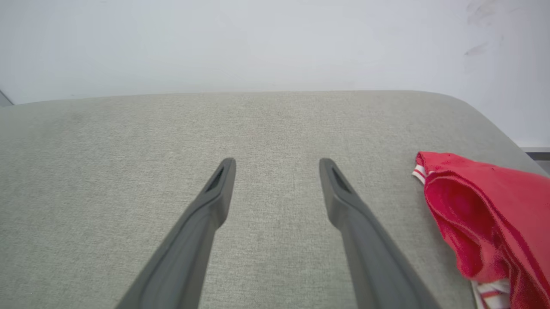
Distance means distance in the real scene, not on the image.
[INFO] distance between point (65, 32) and point (469, 48): 99.1 centimetres.
[INFO] distance between point (238, 110) and point (265, 247): 23.1 centimetres.
[INFO] distance between point (420, 255) and point (43, 263): 33.3 centimetres.
